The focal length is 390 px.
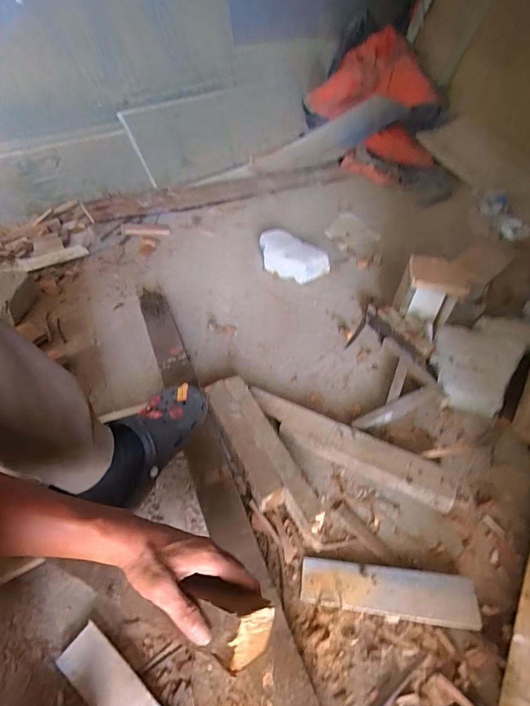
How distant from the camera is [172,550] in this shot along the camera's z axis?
14.99 inches

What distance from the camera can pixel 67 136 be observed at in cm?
129.7

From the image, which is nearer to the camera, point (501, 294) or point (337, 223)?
point (501, 294)

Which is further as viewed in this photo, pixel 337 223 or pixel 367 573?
pixel 337 223

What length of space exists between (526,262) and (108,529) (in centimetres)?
138.3

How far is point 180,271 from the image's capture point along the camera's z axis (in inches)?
44.56

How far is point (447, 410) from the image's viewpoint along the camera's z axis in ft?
2.608

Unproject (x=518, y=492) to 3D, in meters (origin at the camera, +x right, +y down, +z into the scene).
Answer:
(0.446, 0.246, 0.682)

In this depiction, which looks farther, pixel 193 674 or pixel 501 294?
pixel 501 294

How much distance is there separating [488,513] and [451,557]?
0.116m

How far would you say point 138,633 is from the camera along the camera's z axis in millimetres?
515

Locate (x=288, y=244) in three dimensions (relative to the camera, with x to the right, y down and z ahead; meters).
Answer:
(0.066, -0.304, 1.089)

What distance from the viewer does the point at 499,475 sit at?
2.325 feet

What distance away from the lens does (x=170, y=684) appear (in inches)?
18.83

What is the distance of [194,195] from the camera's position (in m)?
1.374

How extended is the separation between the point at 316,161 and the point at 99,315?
123.2 centimetres

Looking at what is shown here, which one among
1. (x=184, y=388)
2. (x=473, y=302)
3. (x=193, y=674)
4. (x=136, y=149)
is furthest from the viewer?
(x=136, y=149)

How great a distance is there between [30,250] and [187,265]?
1.510 ft

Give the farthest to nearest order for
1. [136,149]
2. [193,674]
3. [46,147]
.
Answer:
[136,149]
[46,147]
[193,674]

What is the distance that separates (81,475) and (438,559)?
541 millimetres

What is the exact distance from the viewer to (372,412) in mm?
747

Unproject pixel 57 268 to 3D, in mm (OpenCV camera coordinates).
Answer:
(-581, -237, 1084)

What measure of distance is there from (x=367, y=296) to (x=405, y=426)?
417 millimetres
